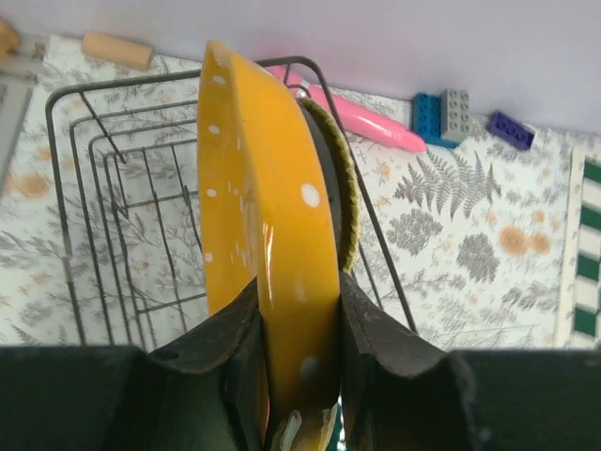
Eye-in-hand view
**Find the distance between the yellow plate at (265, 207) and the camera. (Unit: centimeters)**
10.6cm.

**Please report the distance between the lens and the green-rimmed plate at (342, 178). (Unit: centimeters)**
30.5cm.

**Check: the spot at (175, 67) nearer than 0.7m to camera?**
Yes.

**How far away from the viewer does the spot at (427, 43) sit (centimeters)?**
45.3cm.

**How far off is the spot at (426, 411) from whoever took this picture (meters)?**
0.045m.

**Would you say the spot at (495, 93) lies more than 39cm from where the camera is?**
Yes.

